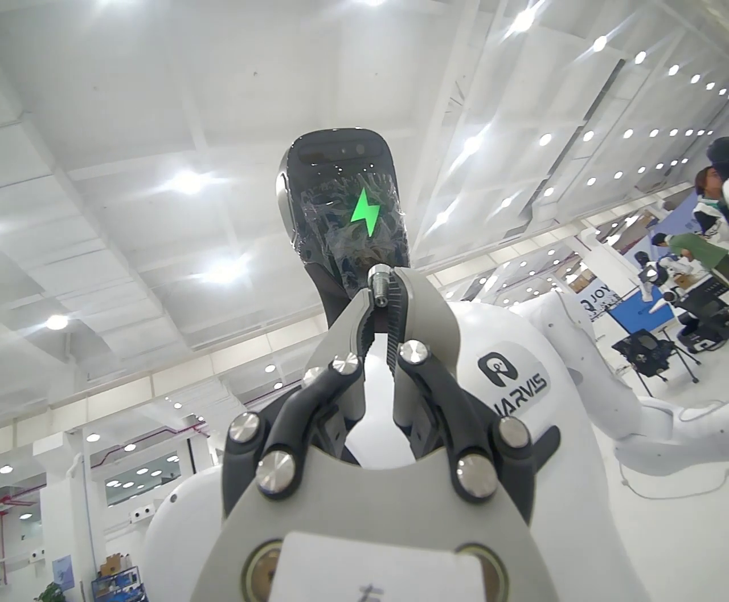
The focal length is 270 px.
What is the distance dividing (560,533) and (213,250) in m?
3.919

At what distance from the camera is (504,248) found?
18.557 ft

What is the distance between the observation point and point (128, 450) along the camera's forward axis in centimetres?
428.6

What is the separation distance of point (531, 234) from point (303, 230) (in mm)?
6641

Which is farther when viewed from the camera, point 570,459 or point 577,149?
point 577,149

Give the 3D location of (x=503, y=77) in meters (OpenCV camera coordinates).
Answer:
(1.663, -2.683, 3.408)

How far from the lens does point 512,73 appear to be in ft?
11.126

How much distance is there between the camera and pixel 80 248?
8.422ft

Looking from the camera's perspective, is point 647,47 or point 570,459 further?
point 647,47

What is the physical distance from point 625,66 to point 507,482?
6.291 m

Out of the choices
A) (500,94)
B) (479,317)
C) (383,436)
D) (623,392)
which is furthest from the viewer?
(500,94)

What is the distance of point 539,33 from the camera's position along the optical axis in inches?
123.33

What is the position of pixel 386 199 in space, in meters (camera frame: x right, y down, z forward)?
(0.019, -0.110, 0.346)

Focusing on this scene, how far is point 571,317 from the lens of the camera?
1.293 feet

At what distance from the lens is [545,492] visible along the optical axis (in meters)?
0.211

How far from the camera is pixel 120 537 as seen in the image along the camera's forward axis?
361.6 cm

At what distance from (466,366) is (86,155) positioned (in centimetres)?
366.6
